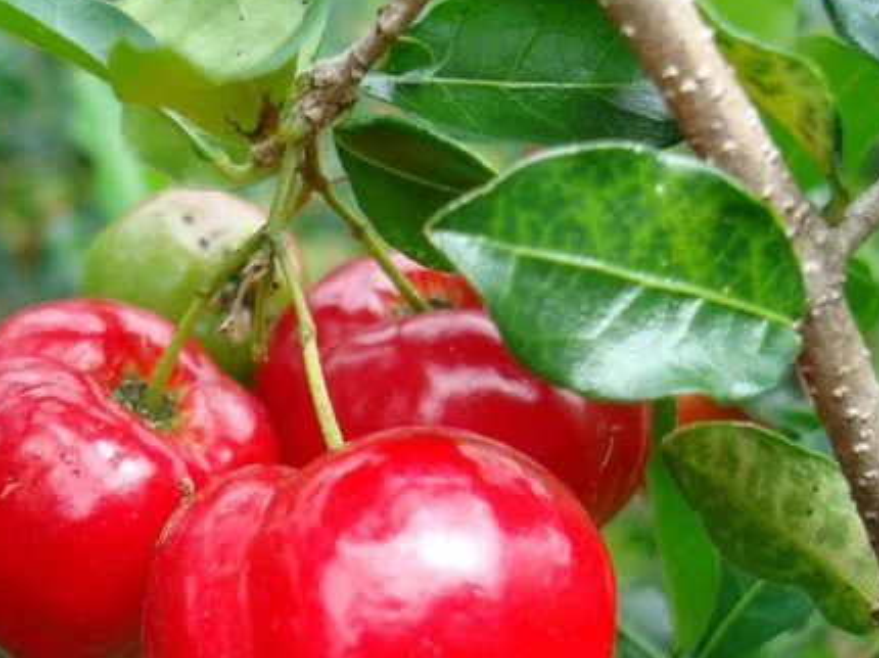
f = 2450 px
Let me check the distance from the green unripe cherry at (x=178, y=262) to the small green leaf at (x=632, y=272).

4.5 cm.

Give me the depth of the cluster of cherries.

12.2 cm.

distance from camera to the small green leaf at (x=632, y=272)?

12.0 cm.

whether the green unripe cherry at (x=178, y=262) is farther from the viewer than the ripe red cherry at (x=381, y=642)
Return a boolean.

True

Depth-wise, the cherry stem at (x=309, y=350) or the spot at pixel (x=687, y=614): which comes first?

The cherry stem at (x=309, y=350).

